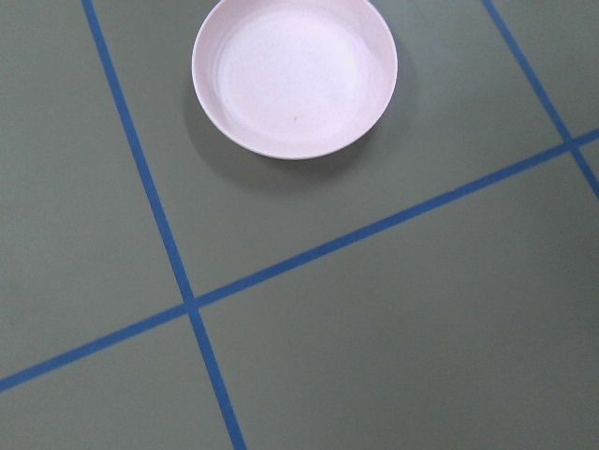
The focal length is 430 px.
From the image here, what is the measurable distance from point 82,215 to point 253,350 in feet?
0.665

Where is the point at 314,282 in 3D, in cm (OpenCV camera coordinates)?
(1.4, 5.1, 39.9)

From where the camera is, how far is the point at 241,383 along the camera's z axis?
1.237 feet

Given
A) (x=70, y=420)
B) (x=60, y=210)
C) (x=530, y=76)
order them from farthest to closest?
(x=530, y=76) > (x=60, y=210) > (x=70, y=420)

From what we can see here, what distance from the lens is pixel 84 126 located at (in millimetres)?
427

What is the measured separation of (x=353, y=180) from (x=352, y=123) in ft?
0.183

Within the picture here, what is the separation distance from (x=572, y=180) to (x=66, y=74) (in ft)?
1.694

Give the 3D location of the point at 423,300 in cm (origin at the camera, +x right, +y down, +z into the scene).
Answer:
(11.3, 6.7, 39.7)

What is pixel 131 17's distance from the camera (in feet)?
1.503

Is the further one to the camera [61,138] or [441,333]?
[61,138]

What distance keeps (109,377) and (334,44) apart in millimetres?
382

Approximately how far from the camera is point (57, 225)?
0.404 metres

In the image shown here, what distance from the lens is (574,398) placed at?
0.380 metres

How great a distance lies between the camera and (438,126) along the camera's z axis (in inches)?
17.20

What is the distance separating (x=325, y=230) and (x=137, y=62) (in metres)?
0.259

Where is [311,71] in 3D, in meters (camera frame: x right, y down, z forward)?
(0.012, -0.157, 0.440)

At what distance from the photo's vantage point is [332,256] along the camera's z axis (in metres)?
0.404

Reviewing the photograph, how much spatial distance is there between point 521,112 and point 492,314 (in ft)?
0.681

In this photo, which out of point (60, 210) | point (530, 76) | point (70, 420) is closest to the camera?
point (70, 420)

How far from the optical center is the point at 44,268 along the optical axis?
1.295ft

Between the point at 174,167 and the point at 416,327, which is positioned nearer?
the point at 416,327

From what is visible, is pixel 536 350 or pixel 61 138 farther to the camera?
pixel 61 138

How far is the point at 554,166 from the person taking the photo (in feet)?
1.409
